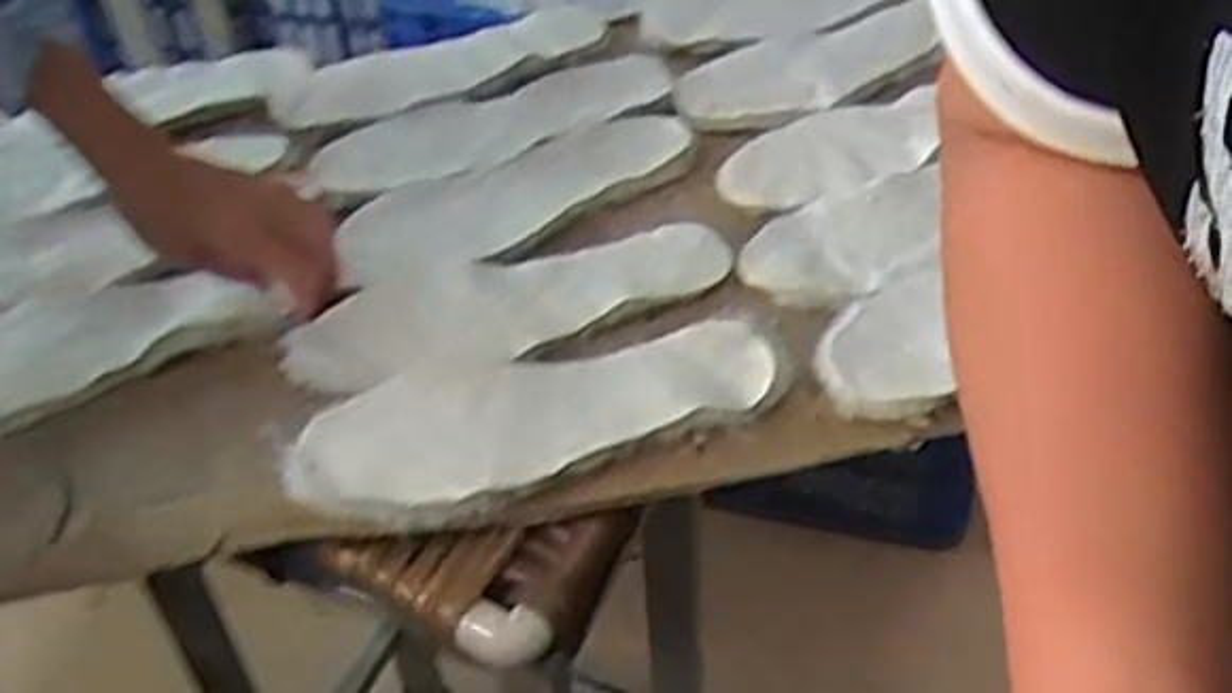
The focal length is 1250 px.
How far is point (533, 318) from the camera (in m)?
0.748
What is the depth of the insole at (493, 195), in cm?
83.7
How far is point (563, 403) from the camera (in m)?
0.669
